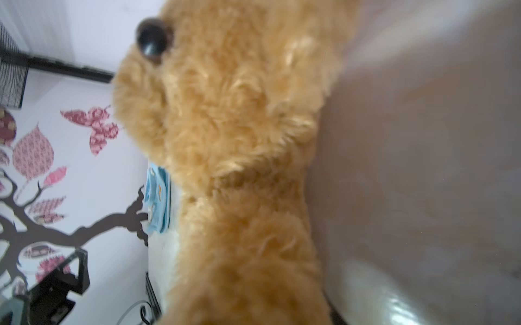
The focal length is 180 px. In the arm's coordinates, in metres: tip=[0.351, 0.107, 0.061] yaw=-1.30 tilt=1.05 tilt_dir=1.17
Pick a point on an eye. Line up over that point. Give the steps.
Eye: pixel (154, 34)
Spot straight below the gripper: (309, 238)
Offset right in the image ≈ -0.007 m
Offset up in the image ≈ 0.099 m
Image right, in the arm's axes = (cos(yaw), sin(yaw)) = (cos(-1.30), sin(-1.30)) = (0.267, -0.964)
Image up, in the arm's axes = (-sin(yaw), cos(yaw)) = (0.964, 0.267)
Move = offset right × image right + offset up × image up = -0.007 × (0.267, -0.964) + 0.099 × (0.964, 0.267) = (0.094, 0.033) m
Target = tip + move = (0.351, 0.107) + (0.094, 0.033) = (0.445, 0.140) m
Distance to move = √(0.094² + 0.033²) = 0.100 m
Lined up before the move (within 0.02 m)? 0.100 ≥ 0.02, so no
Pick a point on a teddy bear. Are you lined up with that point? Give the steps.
Teddy bear: pixel (226, 75)
Spot straight below the gripper: (309, 238)
Offset right in the image ≈ 0.015 m (as if seen from straight overhead; perspective puts the point's pixel left of the landing spot)
Offset up in the image ≈ 0.080 m
Image right, in the arm's axes = (cos(yaw), sin(yaw)) = (cos(-1.30), sin(-1.30)) = (0.267, -0.964)
Image up, in the arm's axes = (-sin(yaw), cos(yaw)) = (0.964, 0.267)
Move = offset right × image right + offset up × image up = 0.015 × (0.267, -0.964) + 0.080 × (0.964, 0.267) = (0.081, 0.007) m
Target = tip + move = (0.351, 0.107) + (0.081, 0.007) = (0.432, 0.114) m
Distance to move = √(0.081² + 0.007²) = 0.081 m
Lined up (within 0.02 m)? 0.081 ≥ 0.02, so no
